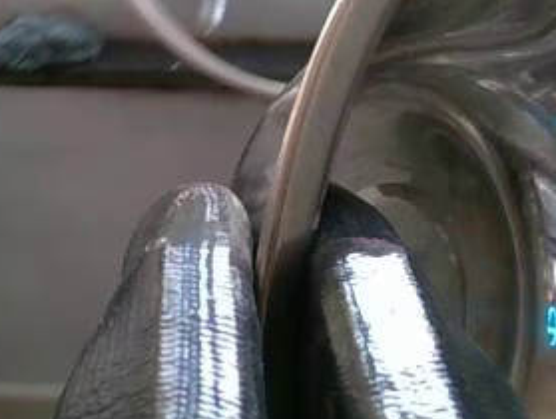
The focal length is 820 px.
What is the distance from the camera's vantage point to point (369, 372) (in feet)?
0.211

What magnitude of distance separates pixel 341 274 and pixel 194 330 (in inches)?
0.61

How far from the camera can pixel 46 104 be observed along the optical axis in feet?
1.469

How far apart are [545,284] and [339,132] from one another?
0.116 metres

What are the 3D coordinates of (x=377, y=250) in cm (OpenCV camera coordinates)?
(0.9, 0.4, 7.6)

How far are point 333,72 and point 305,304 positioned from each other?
24 millimetres

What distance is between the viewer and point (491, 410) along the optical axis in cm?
6.4

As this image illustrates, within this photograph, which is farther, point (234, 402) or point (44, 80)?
point (44, 80)

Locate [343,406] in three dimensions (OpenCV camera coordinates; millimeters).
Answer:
(5, 15, 64)

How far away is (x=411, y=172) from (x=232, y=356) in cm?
10.7

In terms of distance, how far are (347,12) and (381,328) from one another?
0.036 metres

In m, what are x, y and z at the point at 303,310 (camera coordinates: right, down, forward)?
(0.002, 0.010, 0.079)

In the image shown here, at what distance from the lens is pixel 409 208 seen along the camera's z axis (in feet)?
0.543

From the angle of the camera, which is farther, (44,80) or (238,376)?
(44,80)

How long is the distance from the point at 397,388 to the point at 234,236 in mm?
22

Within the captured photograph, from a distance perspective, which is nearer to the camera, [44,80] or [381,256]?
[381,256]

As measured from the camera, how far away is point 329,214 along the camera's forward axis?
84 millimetres

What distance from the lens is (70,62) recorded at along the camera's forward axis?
1.441ft

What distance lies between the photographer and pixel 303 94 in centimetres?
8.4

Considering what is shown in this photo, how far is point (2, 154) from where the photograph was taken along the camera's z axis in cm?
46.0

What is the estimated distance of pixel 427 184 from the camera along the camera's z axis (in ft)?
0.550
